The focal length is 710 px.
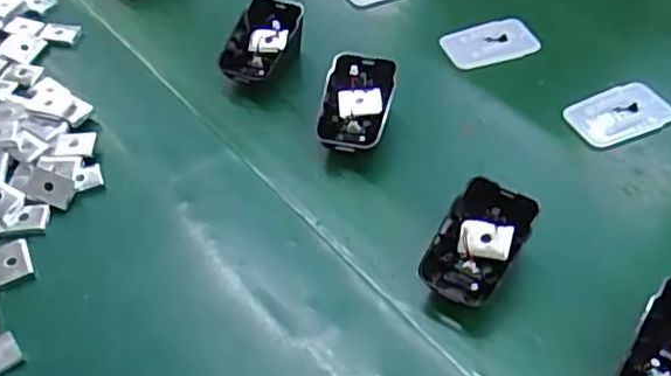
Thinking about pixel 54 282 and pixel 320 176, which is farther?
pixel 320 176

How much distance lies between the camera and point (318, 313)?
383 millimetres

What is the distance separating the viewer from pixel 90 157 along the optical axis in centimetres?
46.4

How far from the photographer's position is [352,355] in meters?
0.369

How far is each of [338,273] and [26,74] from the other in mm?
297

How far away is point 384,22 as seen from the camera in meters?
0.583

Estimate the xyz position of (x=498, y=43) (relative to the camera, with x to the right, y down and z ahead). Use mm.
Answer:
(123, -109, 539)

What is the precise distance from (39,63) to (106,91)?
2.31 inches

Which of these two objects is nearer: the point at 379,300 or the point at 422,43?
the point at 379,300

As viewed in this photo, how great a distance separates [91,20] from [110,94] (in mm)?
84

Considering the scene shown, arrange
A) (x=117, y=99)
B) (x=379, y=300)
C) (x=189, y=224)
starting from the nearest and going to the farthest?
(x=379, y=300) < (x=189, y=224) < (x=117, y=99)

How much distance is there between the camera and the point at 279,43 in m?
0.532

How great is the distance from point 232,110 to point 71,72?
13.4 centimetres

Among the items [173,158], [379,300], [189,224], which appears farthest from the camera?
[173,158]

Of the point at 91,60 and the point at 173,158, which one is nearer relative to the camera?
the point at 173,158

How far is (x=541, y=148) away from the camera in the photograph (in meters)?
0.468

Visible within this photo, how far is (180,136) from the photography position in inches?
19.59

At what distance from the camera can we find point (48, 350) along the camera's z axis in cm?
37.6

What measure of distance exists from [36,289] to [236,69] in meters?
0.208

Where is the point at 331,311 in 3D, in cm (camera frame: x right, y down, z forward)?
(-0.2, 6.7, 38.3)

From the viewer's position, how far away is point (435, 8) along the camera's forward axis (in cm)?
59.4

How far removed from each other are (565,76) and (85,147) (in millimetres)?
334

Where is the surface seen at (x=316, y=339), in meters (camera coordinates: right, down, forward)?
(-0.010, 0.080, 0.375)
